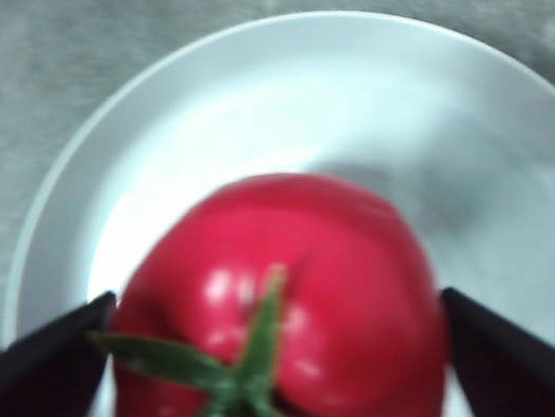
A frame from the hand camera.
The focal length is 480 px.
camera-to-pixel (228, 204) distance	0.093m
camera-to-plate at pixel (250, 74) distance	0.148m
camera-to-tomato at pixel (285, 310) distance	0.081m
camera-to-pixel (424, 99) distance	0.142m
